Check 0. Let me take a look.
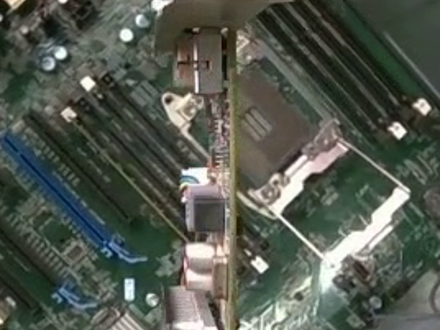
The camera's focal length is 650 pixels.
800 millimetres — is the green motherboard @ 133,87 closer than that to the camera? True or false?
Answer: True.
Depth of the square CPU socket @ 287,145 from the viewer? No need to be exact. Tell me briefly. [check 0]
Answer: Approximately 404 millimetres.
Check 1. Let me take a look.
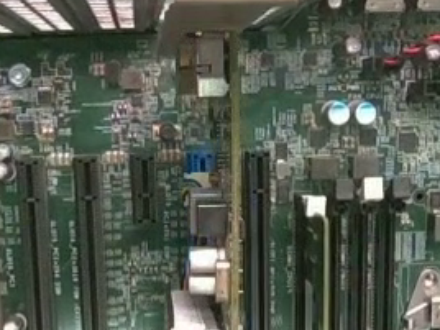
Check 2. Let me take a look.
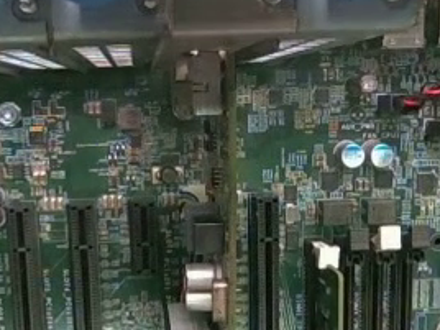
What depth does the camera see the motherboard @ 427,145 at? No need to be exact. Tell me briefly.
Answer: 230 millimetres from the camera.
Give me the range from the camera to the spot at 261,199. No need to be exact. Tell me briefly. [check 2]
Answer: I'd estimate 217 millimetres.
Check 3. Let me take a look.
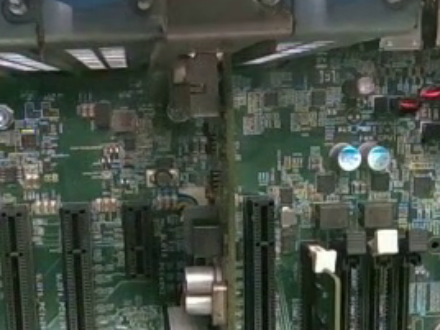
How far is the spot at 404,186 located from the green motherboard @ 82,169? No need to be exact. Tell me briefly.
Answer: Straight line: 110 millimetres.
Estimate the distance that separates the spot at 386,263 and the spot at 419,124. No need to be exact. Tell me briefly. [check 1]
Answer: I'd say 54 millimetres.
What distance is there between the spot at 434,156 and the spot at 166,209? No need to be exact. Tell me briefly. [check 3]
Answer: Close to 94 millimetres.
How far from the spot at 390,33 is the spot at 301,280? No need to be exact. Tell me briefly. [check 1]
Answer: Straight line: 96 millimetres.
